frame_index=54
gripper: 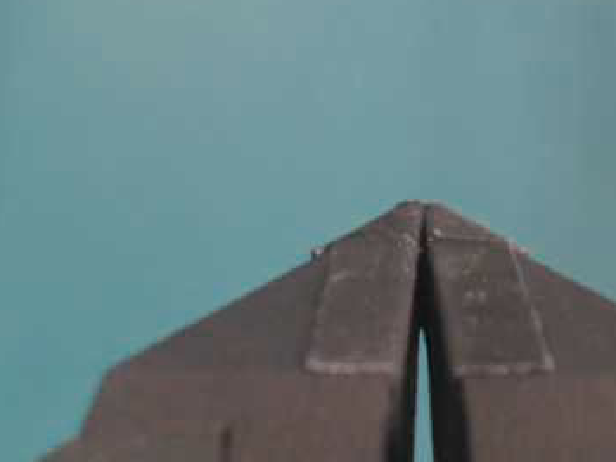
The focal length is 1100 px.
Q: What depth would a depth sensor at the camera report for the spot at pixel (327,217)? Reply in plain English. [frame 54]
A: It's 351mm away.
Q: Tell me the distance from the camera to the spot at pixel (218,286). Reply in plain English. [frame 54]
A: That's 345mm.
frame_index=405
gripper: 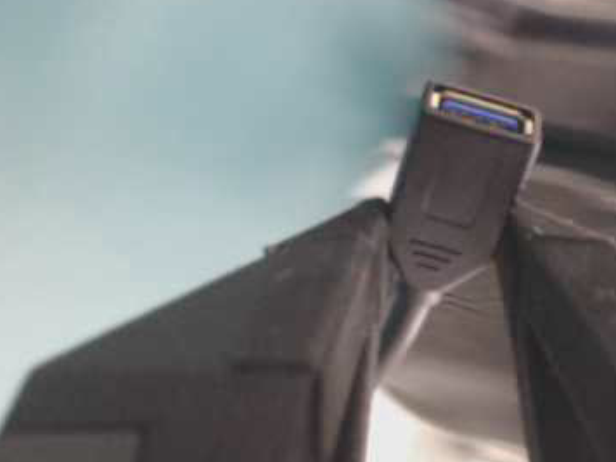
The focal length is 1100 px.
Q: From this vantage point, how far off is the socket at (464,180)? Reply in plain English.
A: It's 152mm away.
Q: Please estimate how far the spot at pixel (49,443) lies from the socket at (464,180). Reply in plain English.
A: approx 88mm
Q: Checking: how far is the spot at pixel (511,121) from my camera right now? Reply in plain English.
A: The spot at pixel (511,121) sits about 149mm away.
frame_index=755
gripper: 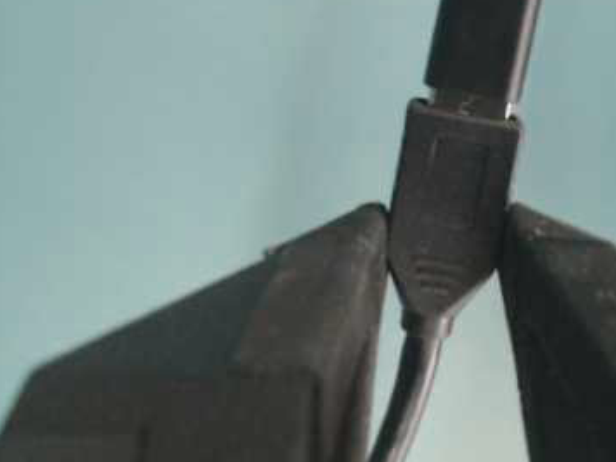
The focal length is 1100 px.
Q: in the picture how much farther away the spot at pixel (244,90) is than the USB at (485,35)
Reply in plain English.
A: Just about 88mm.
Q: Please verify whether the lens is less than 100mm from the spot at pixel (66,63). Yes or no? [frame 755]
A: No
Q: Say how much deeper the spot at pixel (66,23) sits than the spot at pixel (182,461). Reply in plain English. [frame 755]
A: Close to 147mm.
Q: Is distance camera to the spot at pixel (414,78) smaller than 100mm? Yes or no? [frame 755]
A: No
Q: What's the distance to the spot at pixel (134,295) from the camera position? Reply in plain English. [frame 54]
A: That's 346mm.
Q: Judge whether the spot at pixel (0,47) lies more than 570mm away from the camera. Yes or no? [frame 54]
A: No
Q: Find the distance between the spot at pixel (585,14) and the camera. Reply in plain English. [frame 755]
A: I'd estimate 294mm.
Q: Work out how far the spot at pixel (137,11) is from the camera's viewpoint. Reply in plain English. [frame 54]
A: It's roughly 387mm from the lens.
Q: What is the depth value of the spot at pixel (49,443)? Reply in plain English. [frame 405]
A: 75mm.
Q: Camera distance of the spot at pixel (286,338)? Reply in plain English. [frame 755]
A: 89mm or so.
